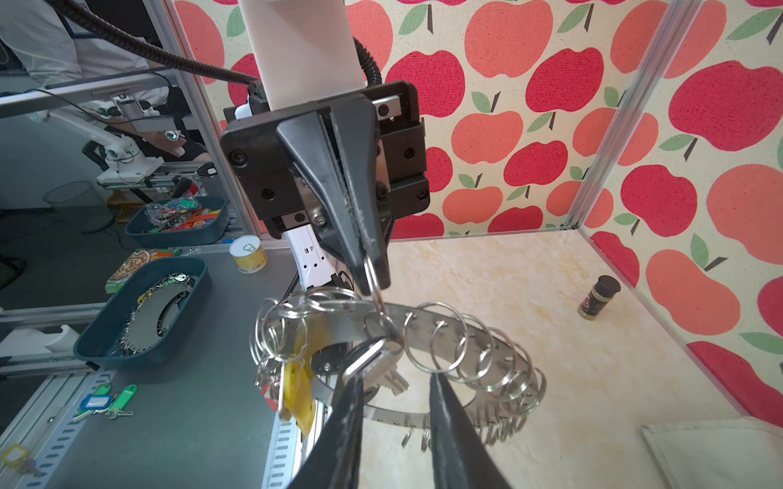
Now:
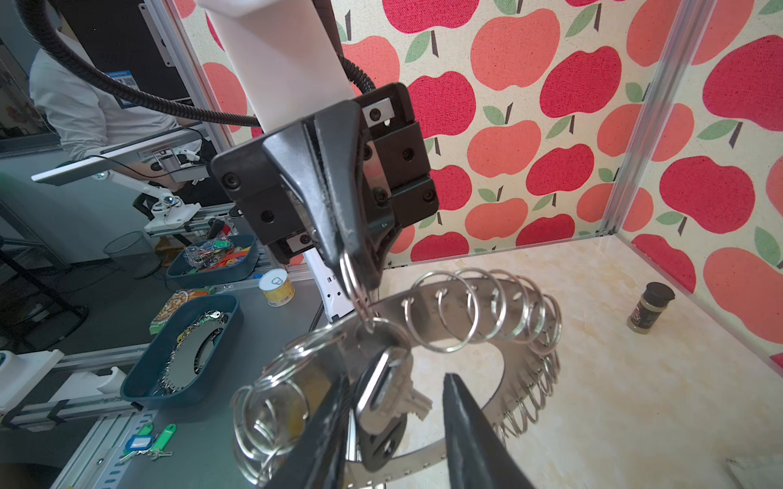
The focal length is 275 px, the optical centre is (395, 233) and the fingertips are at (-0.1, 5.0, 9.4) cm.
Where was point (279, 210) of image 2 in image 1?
[280, 189]
